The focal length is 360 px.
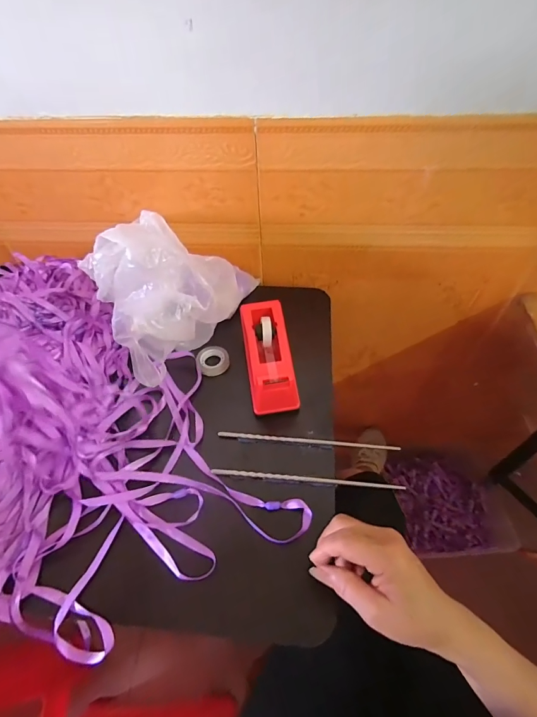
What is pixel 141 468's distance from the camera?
43.2 centimetres

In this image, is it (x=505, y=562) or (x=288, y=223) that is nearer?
(x=288, y=223)

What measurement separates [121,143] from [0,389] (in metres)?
0.36

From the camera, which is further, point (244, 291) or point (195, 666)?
point (195, 666)

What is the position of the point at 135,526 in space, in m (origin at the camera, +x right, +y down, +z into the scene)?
(-0.145, 0.183, 0.392)

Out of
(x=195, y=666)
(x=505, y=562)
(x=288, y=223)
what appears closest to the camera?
(x=288, y=223)

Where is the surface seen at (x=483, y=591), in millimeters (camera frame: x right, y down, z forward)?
(707, 765, 1178)

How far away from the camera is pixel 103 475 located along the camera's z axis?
0.42 meters

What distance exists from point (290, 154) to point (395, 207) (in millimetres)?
177

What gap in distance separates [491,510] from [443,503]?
12.9cm

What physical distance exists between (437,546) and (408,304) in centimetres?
70.5

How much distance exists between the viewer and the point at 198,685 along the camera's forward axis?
2.879 feet

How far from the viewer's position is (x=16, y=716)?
0.95 metres

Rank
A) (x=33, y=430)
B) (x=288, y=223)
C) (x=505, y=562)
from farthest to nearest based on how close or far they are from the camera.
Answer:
(x=505, y=562)
(x=288, y=223)
(x=33, y=430)

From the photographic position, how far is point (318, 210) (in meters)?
0.56

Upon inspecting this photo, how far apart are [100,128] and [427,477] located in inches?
44.25

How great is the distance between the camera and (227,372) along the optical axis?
539 millimetres

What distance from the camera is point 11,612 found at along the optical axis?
34.8 cm

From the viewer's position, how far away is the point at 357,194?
534mm

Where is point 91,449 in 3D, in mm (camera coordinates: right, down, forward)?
(-217, 112, 440)

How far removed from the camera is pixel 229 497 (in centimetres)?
40.8

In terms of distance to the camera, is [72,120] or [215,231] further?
[215,231]

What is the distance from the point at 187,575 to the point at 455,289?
61.9 centimetres
